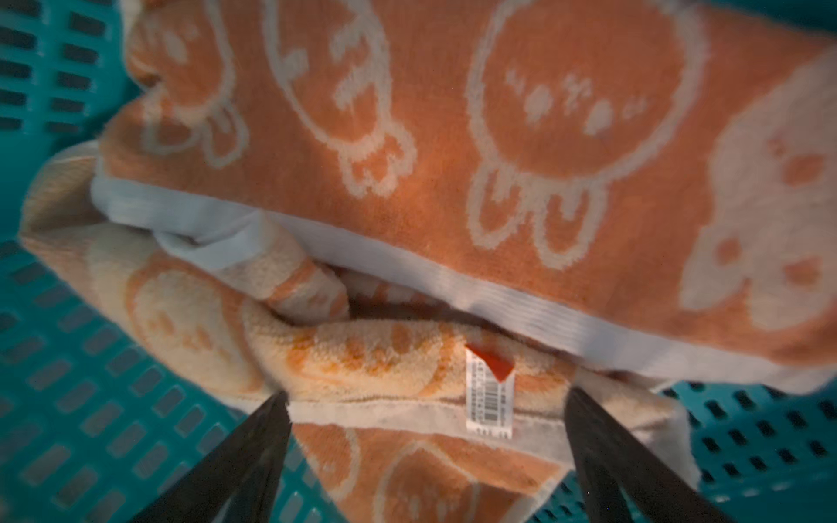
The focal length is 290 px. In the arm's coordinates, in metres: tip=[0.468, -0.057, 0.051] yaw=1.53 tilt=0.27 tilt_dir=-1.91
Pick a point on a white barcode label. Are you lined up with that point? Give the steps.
White barcode label: pixel (489, 398)
Spot straight below the gripper: (419, 402)
Error right in the picture ≈ 0.022 m
Error up in the picture ≈ 0.005 m
Picture right, in the arm's axes = (cos(yaw), sin(yaw)) = (cos(1.53), sin(1.53)) = (0.041, 0.999)
Picture up, in the arm's axes = (-sin(yaw), cos(yaw)) = (-0.999, 0.041)
Move = error right × picture right + error up × picture up = 0.022 × (0.041, 0.999) + 0.005 × (-0.999, 0.041) = (-0.004, 0.022) m
Goal = tip + move = (0.468, -0.057) + (-0.004, 0.022) = (0.464, -0.035) m
Distance to move = √((-0.004)² + 0.022²) = 0.022 m
Lined up (within 0.02 m)? 0.022 ≥ 0.02, so no
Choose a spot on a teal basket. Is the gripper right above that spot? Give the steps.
Teal basket: pixel (90, 408)
Spot straight below the gripper: (419, 402)
Error right in the picture ≈ -0.106 m
Error up in the picture ≈ -0.002 m
Picture right, in the arm's axes = (cos(yaw), sin(yaw)) = (cos(1.53), sin(1.53)) = (0.041, 0.999)
Picture up, in the arm's axes = (-sin(yaw), cos(yaw)) = (-0.999, 0.041)
Move = error right × picture right + error up × picture up = -0.106 × (0.041, 0.999) + (-0.002) × (-0.999, 0.041) = (-0.002, -0.106) m
Goal = tip + move = (0.468, -0.057) + (-0.002, -0.106) = (0.466, -0.163) m
Distance to move = √((-0.002)² + (-0.106)²) = 0.106 m
Lined up (within 0.02 m)? 0.106 ≥ 0.02, so no
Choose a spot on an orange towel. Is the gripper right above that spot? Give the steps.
Orange towel: pixel (452, 181)
Spot straight below the gripper: (419, 402)
Error right in the picture ≈ 0.006 m
Error up in the picture ≈ 0.066 m
Picture right, in the arm's axes = (cos(yaw), sin(yaw)) = (cos(1.53), sin(1.53)) = (0.041, 0.999)
Picture up, in the arm's axes = (-sin(yaw), cos(yaw)) = (-0.999, 0.041)
Move = error right × picture right + error up × picture up = 0.006 × (0.041, 0.999) + 0.066 × (-0.999, 0.041) = (-0.066, 0.009) m
Goal = tip + move = (0.468, -0.057) + (-0.066, 0.009) = (0.402, -0.048) m
Distance to move = √((-0.066)² + 0.009²) = 0.067 m
Lined up (within 0.02 m)? 0.067 ≥ 0.02, so no
